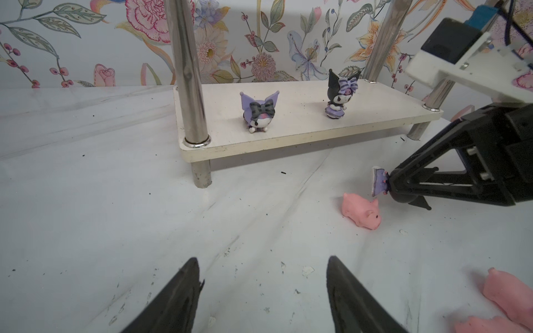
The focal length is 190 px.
<question>Scanning the photo bottom row first and moving up, which gets encountered earlier, the purple bow or the pink pig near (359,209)?</question>
<answer>The pink pig.</answer>
<question>To bring the pink pig into the middle of the view after focusing on the purple figurine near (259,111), should I tell the operator to pan left or right?</question>
<answer>Right.</answer>
<question>Suppose a pointer is wrongly resting on the purple figurine instead of the pink pig. To fix it, should it slide left or right in the picture?</question>
<answer>Right.</answer>
